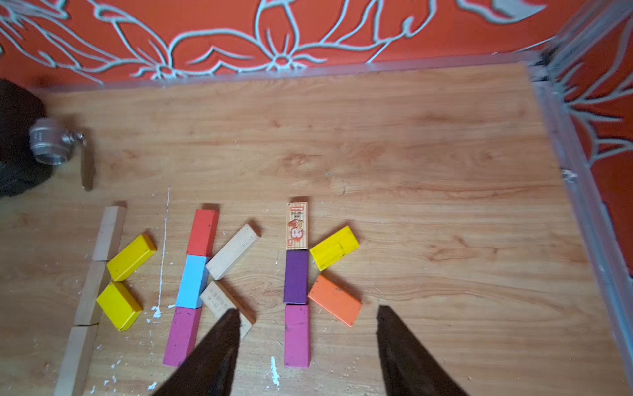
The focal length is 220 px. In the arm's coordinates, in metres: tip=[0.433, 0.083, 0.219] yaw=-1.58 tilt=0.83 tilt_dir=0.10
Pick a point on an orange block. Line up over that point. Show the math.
Orange block: pixel (334, 300)
Spot straight below the gripper: (329, 296)
Error right in the image ≈ 0.006 m
Error up in the image ≈ -0.004 m
Image right, in the arm's axes = (cos(yaw), sin(yaw)) = (cos(-1.58), sin(-1.58)) = (-0.009, -1.000)
Image up, in the arm's axes = (-sin(yaw), cos(yaw)) = (1.000, -0.009)
Move = error right × image right + error up × image up = 0.006 × (-0.009, -1.000) + (-0.004) × (1.000, -0.009) = (-0.004, -0.006) m
Target = tip + move = (0.433, 0.083) + (-0.004, -0.006) = (0.429, 0.077) m
Length of the move = √((-0.004)² + (-0.006)²) = 0.007 m
Lined up before moving (within 0.02 m)? 0.007 < 0.02, so yes
